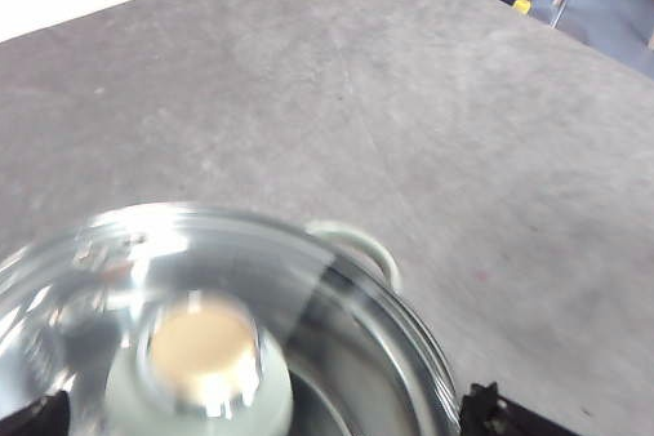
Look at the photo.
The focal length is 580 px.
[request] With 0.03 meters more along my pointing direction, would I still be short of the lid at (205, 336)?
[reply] yes
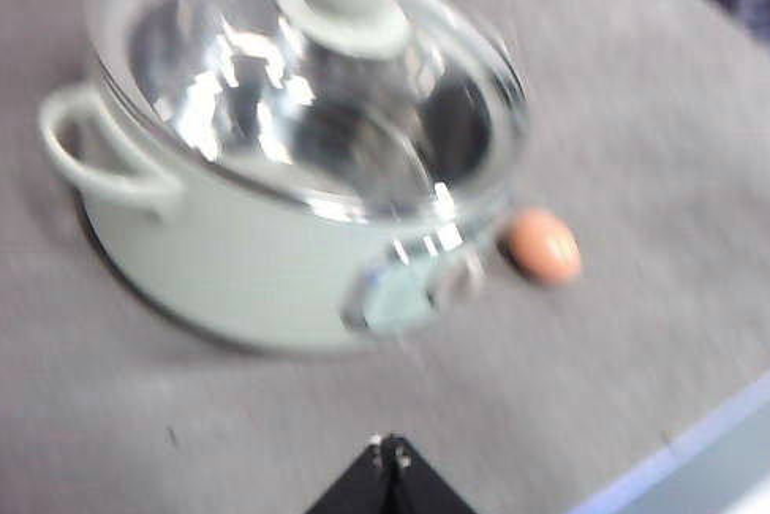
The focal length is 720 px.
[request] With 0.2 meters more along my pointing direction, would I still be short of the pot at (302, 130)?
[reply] yes
